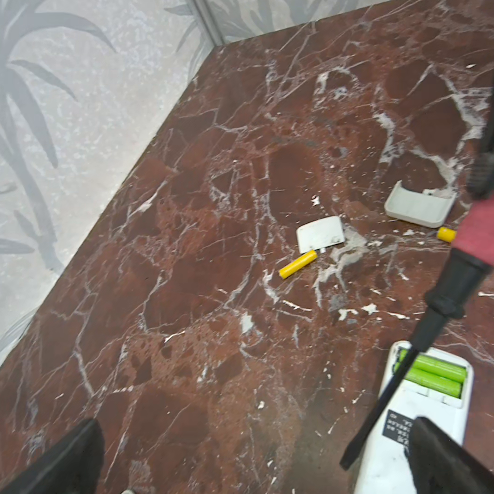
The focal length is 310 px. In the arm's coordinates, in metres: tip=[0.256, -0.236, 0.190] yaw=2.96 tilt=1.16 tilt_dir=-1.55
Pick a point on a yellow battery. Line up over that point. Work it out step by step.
Yellow battery: at (305, 260)
Spot straight below the gripper: (354, 477)
Error right in the image ~ -0.015 m
Error up in the image ~ 0.179 m
Image right, in the arm's axes = (cos(yaw), sin(yaw)) = (cos(2.96), sin(2.96)) = (-0.984, 0.181)
Image up, in the arm's axes = (-sin(yaw), cos(yaw)) = (-0.181, -0.984)
Move = error right * image right + error up * image up = -0.015 * (-0.984, 0.181) + 0.179 * (-0.181, -0.984) = (-0.018, -0.179) m
New position = tip + move = (0.256, -0.236) + (-0.018, -0.179) = (0.238, -0.415) m
Length of the move = sqrt((-0.018)**2 + (-0.179)**2) = 0.180 m
Lined up to begin with (within 0.02 m)? 0.180 >= 0.02, so no
